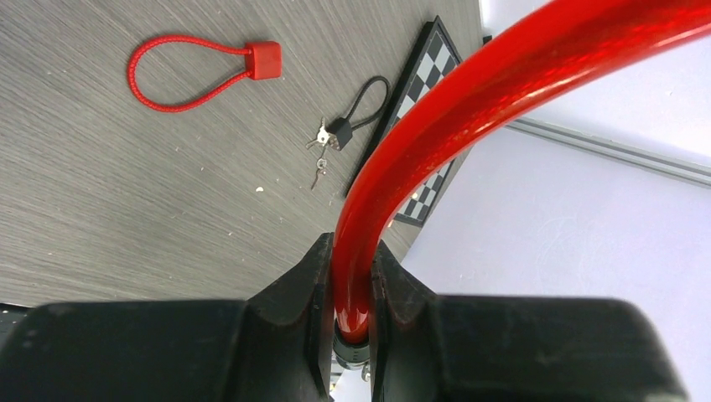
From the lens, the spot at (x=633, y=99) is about 68.8 centimetres away.
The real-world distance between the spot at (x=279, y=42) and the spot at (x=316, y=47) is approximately 5.3 centimetres.
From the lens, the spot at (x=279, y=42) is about 37.4 centimetres away.
